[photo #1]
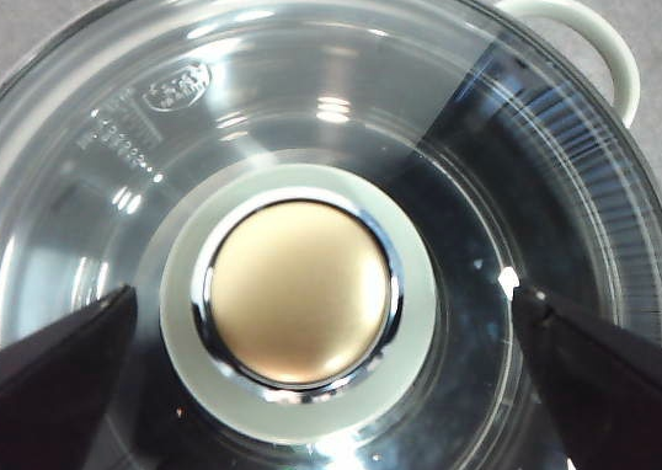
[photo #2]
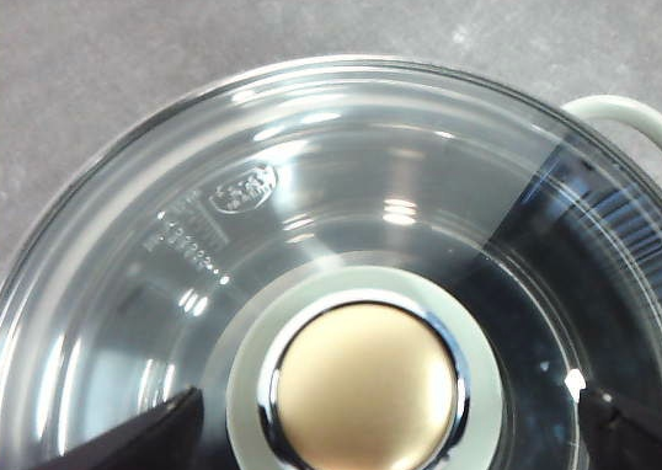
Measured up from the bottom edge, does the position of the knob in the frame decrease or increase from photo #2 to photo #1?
increase
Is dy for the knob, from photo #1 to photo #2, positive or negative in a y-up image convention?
negative
